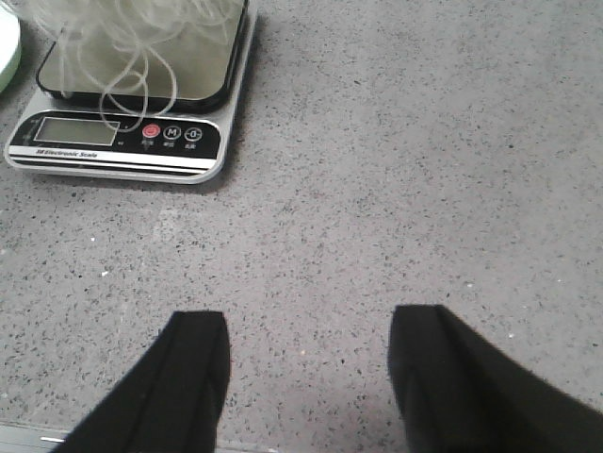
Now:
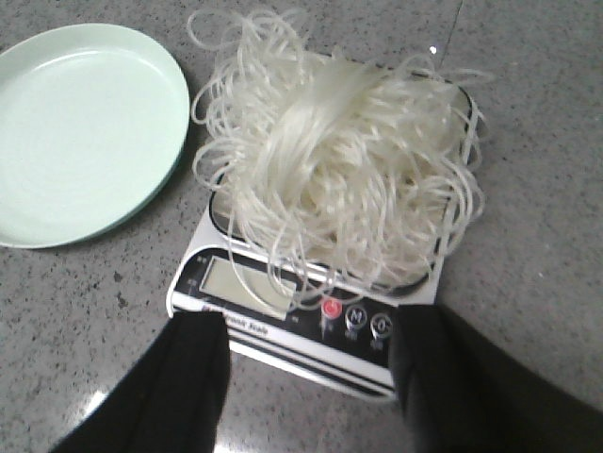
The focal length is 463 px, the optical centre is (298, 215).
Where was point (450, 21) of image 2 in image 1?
out of view
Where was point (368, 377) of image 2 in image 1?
[184, 166]
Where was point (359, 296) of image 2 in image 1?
[173, 120]
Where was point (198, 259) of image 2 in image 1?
[31, 121]
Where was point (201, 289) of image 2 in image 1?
[35, 139]
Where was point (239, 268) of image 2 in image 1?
[70, 120]
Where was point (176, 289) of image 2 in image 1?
[12, 144]
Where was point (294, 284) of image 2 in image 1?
[118, 122]
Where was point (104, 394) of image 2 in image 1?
out of view
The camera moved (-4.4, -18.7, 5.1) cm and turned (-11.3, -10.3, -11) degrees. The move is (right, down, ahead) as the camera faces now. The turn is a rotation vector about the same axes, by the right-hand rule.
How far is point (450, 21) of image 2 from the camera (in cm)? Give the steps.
Same point in image 1: out of view, so can't triangulate
Estimated depth ~ 36.8 cm
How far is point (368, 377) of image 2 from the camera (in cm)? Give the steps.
Same point in image 1: (184, 166)
Lens distortion: small
With the camera's turn undone = (184, 166) rotated by (11.3, 10.3, 11) degrees = (286, 60)
Shift in y = 60 - 377 = -317 px
Pixels from centre = 60 - 215 = -155 px
Depth = (focal length * move down - pixels from centre * move ahead) / shift = (463 * (-18.7) - (-155) * 5.1) / (-317) = (-8658.1 - (-790.5)) / (-317) = -7867.6 / (-317) = 24.8 cm
